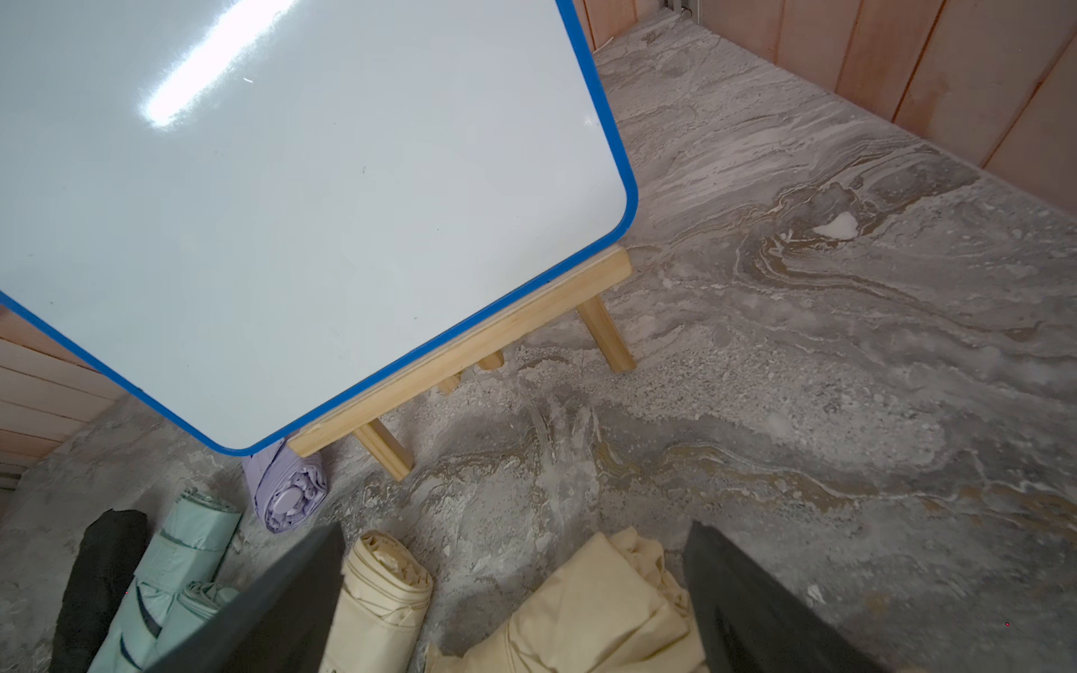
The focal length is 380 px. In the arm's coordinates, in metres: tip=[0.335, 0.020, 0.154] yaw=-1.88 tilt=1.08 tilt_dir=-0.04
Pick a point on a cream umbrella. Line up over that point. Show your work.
Cream umbrella: pixel (607, 605)
Where the gripper would land: (609, 561)
Error right in the image ≈ -0.003 m
Error up in the image ≈ -0.015 m
Image right, in the arm's axes = (cos(yaw), sin(yaw)) = (cos(-1.88), sin(-1.88)) = (-0.304, -0.953)
Image up, in the arm's axes = (-sin(yaw), cos(yaw)) = (0.953, -0.304)
Move = error right × image right + error up × image up = -0.003 × (-0.304, -0.953) + (-0.015) × (0.953, -0.304) = (-0.013, 0.007) m
Goal = tip + move = (0.335, 0.020) + (-0.013, 0.007) = (0.322, 0.027) m
Distance to move = √((-0.013)² + 0.007²) = 0.015 m
Lined up before the move (within 0.02 m)? 0.015 < 0.02, so yes
